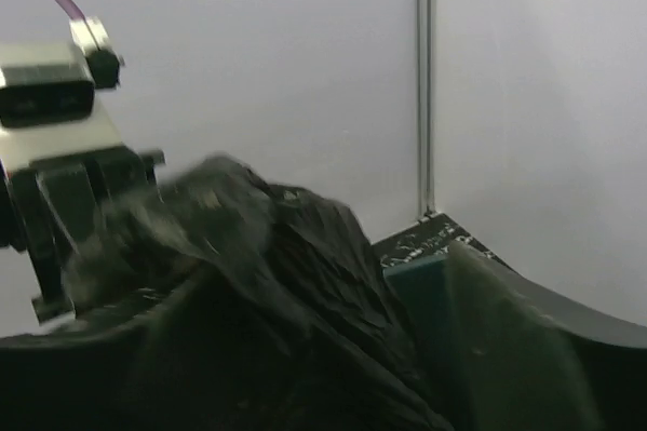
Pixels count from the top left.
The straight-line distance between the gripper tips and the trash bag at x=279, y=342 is 4 centimeters.
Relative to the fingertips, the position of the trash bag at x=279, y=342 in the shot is lower.
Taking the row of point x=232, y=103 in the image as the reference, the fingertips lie below it.
